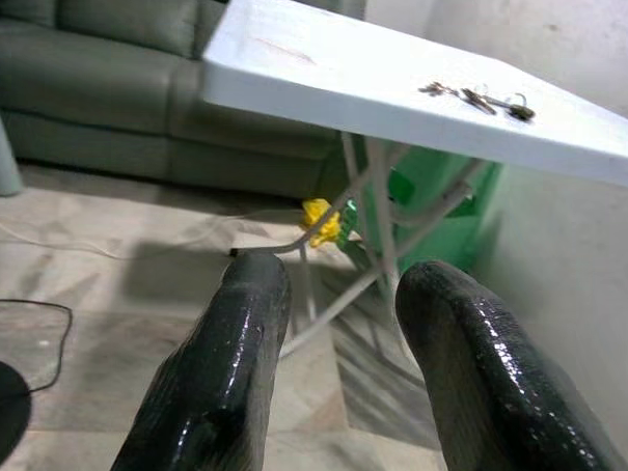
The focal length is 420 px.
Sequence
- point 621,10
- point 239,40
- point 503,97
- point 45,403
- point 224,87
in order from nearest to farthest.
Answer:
point 224,87, point 239,40, point 503,97, point 45,403, point 621,10

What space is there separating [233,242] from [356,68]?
89.9 cm

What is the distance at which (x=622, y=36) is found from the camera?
39.57 inches

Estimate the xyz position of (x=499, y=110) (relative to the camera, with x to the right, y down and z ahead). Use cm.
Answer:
(25.5, -17.2, 57.9)

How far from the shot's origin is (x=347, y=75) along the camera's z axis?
0.527 metres

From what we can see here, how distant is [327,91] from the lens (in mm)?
450

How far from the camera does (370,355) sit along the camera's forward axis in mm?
1126

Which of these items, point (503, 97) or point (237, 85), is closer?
point (237, 85)

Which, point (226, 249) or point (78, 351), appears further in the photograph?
point (226, 249)

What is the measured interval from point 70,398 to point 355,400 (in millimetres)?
612

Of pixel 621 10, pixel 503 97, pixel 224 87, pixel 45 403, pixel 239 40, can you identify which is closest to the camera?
pixel 224 87

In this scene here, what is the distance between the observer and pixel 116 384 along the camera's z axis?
34.94 inches

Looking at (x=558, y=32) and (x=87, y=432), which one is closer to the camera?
(x=87, y=432)

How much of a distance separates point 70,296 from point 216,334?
3.747ft

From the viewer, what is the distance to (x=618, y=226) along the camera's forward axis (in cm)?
92.3

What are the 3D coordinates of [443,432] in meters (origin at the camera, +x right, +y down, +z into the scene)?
(0.024, 0.036, 0.078)

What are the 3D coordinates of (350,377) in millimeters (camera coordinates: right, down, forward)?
(91, 352, 1051)

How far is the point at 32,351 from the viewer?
0.901 metres

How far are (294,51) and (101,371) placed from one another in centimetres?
76.6

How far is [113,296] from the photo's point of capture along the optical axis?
1071 millimetres

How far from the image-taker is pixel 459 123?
0.485 meters

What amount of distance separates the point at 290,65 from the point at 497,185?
1.056m

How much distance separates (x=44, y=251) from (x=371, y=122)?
105.0 centimetres
